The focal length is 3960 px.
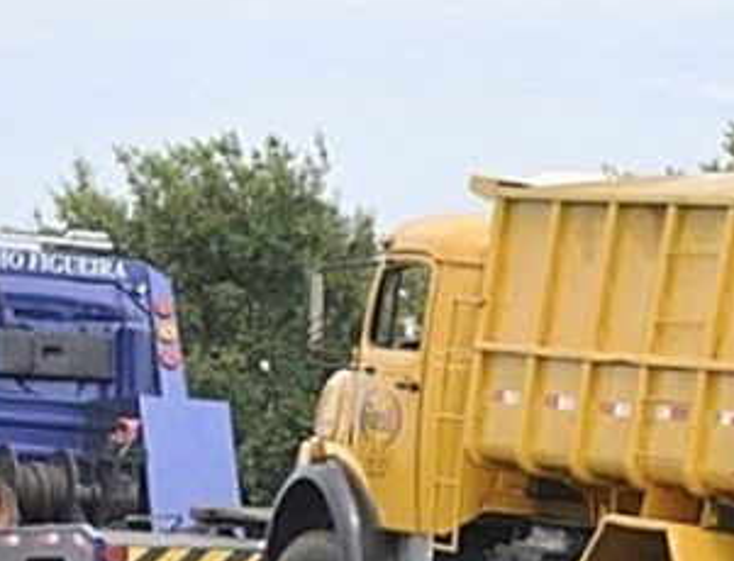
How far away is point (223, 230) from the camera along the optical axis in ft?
188

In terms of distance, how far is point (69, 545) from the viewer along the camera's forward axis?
75.1 ft

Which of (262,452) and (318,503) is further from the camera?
(262,452)

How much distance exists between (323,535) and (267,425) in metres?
27.5

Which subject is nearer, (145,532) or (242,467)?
(145,532)

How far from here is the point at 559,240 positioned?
64.5 ft

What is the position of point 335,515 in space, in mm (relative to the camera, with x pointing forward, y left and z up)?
(21287, 171, -1267)

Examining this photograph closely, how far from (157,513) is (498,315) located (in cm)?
597

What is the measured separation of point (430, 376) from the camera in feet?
68.2

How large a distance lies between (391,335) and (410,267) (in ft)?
1.30

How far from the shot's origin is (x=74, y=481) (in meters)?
25.8

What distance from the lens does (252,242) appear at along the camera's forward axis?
188ft

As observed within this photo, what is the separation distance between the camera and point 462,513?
20.6 m

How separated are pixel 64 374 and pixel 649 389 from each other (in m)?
8.44

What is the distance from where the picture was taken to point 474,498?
20625 mm

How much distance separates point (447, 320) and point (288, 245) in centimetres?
3657

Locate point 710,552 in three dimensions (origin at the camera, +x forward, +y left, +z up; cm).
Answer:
(1841, -160, -127)

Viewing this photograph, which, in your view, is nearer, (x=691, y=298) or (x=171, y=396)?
(x=691, y=298)

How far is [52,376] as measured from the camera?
26531mm

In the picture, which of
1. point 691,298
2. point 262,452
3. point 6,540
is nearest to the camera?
point 691,298

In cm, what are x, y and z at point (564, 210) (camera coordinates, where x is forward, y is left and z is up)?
(1965, -98, 35)

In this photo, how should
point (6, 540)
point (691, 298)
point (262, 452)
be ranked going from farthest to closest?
1. point (262, 452)
2. point (6, 540)
3. point (691, 298)

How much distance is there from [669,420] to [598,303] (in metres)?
0.88
